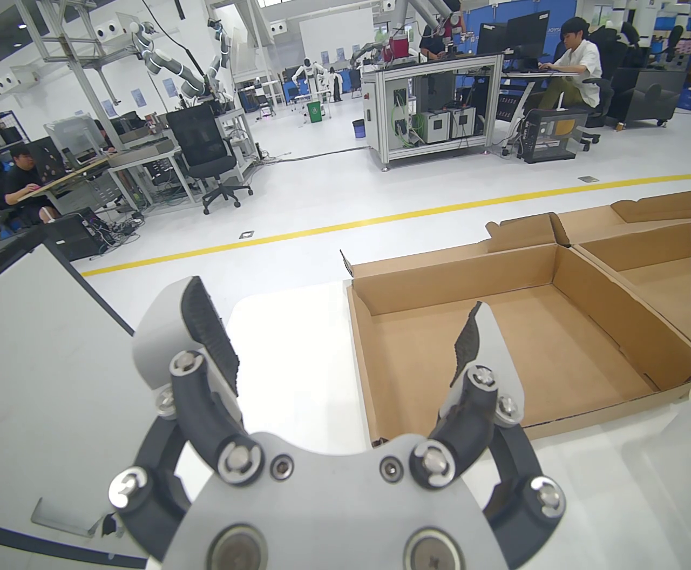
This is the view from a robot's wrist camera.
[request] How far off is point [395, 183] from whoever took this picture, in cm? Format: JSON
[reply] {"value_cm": 263.8}
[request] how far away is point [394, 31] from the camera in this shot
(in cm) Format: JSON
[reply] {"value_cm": 254.5}
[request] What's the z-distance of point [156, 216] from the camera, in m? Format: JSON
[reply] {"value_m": 3.202}
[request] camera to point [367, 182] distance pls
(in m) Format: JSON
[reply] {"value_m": 2.809}
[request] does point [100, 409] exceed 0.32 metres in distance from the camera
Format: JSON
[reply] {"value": true}
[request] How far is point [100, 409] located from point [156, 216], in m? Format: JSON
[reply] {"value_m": 3.562}
